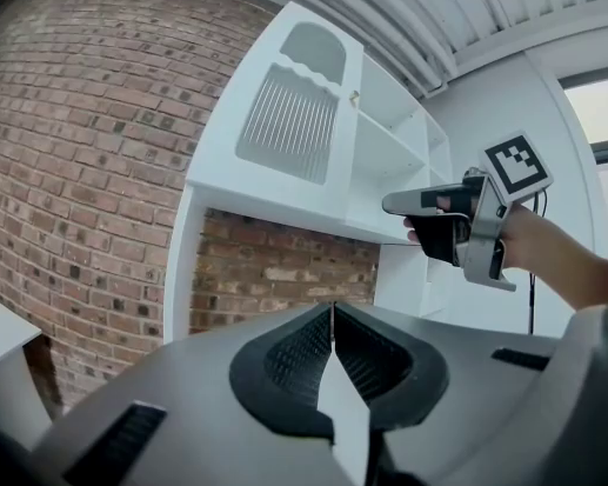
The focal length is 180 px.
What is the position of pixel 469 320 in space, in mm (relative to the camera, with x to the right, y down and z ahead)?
(965, 516, 773)

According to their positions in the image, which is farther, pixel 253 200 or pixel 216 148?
pixel 253 200

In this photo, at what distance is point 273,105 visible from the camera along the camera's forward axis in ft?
0.931

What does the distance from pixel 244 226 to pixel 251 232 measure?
3.0 centimetres

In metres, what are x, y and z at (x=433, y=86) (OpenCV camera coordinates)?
(0.956, -1.174, 0.804)

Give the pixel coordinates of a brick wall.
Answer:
[64, 155]

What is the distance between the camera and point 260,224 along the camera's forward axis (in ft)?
1.977

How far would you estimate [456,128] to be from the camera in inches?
34.33

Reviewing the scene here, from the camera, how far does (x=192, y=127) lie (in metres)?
0.479

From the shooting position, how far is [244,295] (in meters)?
0.596

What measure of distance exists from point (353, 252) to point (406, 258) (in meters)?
0.243

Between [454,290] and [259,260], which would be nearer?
[259,260]

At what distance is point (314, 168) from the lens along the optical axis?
328mm

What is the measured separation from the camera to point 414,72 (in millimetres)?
774

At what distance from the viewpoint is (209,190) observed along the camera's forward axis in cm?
26.9

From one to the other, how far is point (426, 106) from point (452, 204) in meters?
1.785

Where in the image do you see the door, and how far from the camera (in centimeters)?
[292,120], 30.4 centimeters

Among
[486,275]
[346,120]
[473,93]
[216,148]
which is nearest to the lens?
[486,275]
